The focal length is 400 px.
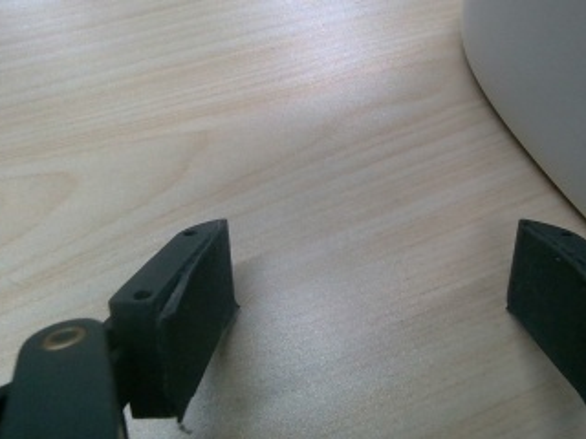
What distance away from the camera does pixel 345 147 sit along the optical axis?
5.28 inches

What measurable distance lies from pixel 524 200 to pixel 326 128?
0.226 ft

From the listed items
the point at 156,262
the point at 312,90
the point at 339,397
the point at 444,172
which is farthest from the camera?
the point at 312,90

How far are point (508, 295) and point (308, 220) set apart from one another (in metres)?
0.060

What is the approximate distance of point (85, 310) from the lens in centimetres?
11.5

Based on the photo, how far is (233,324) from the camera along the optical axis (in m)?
0.109

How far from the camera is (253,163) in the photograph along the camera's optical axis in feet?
0.439

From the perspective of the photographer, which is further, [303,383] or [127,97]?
[127,97]

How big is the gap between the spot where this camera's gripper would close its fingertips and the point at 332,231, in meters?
0.012

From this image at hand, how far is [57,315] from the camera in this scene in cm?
11.4

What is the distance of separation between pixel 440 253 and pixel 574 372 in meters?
0.048

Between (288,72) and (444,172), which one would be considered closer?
(444,172)

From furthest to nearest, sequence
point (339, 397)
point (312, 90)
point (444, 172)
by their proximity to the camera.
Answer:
point (312, 90), point (444, 172), point (339, 397)

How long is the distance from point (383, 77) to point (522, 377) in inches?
4.36

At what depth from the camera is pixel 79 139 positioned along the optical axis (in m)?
0.145

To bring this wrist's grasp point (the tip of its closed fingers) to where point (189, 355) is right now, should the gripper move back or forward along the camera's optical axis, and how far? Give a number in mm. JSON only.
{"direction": "back", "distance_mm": 40}

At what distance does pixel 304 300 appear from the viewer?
0.360ft

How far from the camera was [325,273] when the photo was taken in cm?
11.3

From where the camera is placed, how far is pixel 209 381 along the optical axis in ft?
0.336

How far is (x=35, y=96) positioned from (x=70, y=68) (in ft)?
0.055

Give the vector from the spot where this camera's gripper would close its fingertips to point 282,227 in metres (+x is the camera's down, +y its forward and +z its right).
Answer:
(-0.005, 0.009, -0.024)

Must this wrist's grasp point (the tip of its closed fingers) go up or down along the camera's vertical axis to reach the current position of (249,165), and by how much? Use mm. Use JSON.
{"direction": "up", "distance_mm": 25}

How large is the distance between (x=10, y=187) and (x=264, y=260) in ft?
0.289

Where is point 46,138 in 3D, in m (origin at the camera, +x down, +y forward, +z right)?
(-0.028, 0.146, -0.085)

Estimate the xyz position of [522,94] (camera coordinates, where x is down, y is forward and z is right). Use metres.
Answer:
(-0.040, 0.119, 0.073)

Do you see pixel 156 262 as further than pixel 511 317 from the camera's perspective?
No

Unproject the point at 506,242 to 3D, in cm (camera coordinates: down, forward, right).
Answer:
(0.7, 11.2, 6.3)
